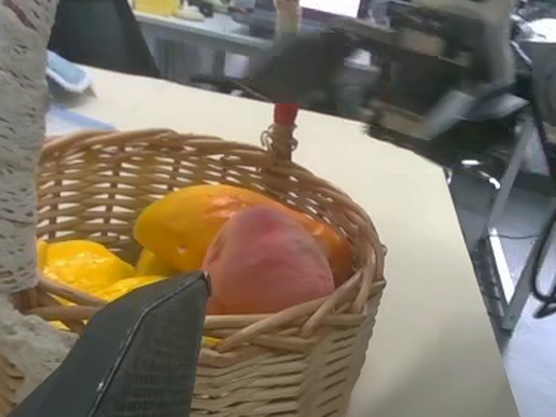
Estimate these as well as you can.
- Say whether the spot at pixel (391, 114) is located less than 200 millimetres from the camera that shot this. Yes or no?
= No.
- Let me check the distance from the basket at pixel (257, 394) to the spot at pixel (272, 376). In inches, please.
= 0.3
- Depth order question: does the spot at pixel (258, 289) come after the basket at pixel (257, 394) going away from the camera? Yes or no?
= Yes.
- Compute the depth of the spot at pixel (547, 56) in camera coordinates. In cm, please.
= 30.8
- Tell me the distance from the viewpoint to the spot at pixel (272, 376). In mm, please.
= 199
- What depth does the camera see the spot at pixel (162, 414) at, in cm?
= 7.7
